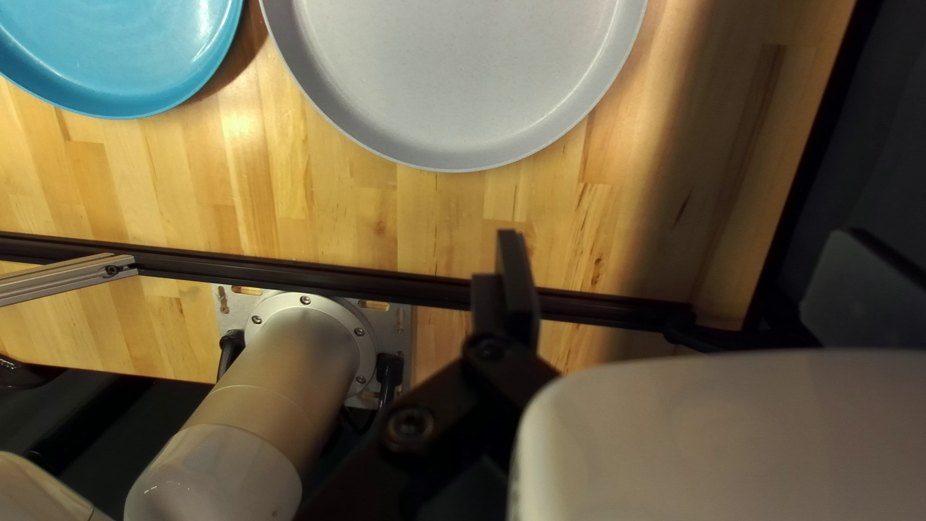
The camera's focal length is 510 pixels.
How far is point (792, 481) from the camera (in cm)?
6.1
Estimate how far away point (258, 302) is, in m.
0.47
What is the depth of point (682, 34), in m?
0.34
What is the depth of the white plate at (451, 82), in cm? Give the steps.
Physical size ≈ 21.3 cm
Edges: (301, 85), (609, 85)
Apparent size = 609 - 301 = 308 px
Distance = focal length · physical size / apparent size = 510 · 21.3 / 308 = 35.3 cm
